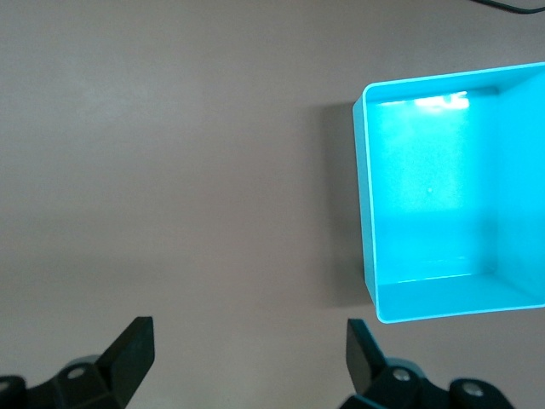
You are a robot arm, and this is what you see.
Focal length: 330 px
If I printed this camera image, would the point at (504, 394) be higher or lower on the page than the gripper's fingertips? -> Lower
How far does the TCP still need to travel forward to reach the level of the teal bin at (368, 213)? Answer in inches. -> 11.7 in
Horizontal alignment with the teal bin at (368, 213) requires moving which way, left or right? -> Right
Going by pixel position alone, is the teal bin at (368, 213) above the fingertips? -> Yes
